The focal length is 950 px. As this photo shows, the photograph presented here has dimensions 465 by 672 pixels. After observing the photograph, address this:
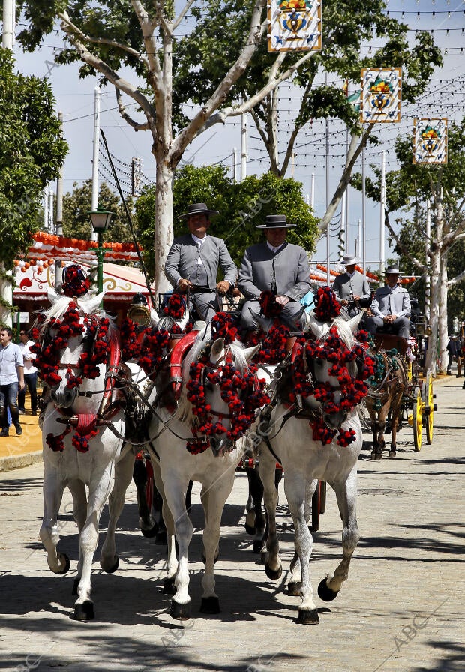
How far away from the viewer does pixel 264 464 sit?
27.2 ft

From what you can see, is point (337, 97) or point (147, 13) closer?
point (147, 13)

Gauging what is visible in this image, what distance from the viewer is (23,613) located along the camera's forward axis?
6.82 meters

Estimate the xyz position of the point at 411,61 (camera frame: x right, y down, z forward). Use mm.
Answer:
(4873, -7469, 26016)

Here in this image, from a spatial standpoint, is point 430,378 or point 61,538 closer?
point 61,538

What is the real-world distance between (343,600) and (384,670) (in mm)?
1744

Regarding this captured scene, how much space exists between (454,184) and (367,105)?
22791 mm

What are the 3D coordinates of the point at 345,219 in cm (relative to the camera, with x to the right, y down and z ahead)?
(689, -712, 5828)

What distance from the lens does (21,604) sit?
23.2 ft

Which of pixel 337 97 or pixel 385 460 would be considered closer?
pixel 385 460

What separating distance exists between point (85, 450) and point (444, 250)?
42293 mm

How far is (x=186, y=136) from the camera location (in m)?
17.2

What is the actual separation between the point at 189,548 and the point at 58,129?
1009cm

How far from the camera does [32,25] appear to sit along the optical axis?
57.0ft

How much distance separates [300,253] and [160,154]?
30.7 ft

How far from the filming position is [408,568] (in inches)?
330

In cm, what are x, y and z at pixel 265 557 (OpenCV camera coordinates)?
(29, 198, 854)

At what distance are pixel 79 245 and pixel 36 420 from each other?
451cm

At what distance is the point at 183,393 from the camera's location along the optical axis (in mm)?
7020

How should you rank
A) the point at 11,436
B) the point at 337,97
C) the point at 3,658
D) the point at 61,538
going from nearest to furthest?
the point at 3,658 < the point at 61,538 < the point at 11,436 < the point at 337,97

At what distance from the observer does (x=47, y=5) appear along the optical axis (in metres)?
16.6

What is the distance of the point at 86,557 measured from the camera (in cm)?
688

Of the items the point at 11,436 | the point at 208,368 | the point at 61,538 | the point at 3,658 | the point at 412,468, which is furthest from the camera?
the point at 11,436
